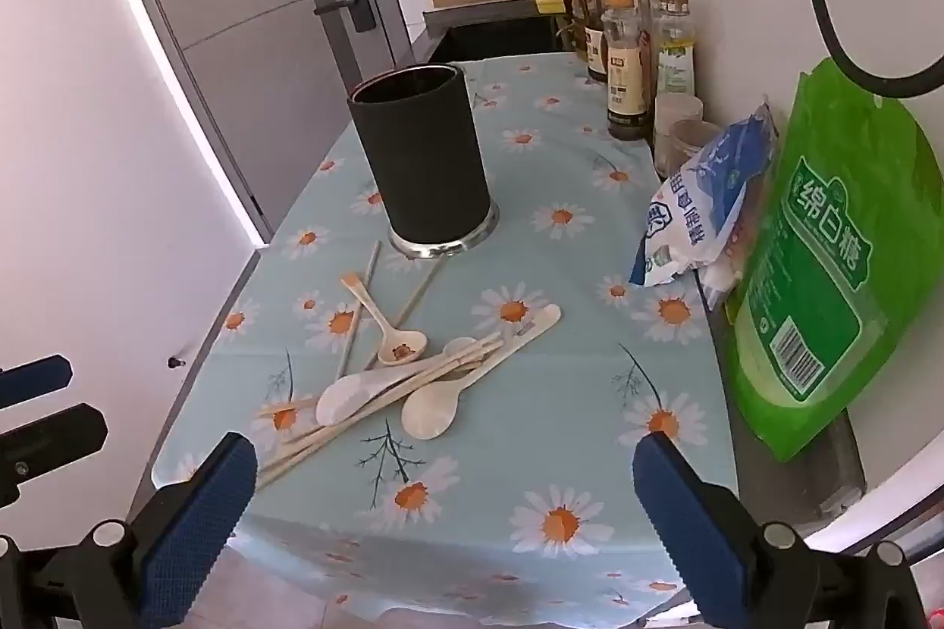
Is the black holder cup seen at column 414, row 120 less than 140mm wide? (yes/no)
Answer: yes
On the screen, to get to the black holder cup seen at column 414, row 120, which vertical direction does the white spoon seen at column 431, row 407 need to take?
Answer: up
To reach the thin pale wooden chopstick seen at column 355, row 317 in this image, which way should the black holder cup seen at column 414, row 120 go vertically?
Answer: down
